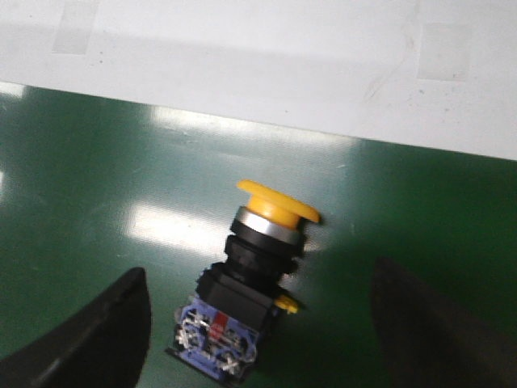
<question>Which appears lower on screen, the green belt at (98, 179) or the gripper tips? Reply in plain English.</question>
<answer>In the image, the gripper tips appear lower than the green belt at (98, 179).</answer>
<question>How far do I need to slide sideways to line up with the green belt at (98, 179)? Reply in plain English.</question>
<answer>For the fingers to line up with the green belt at (98, 179), the hand should shift 8.6 cm left.</answer>
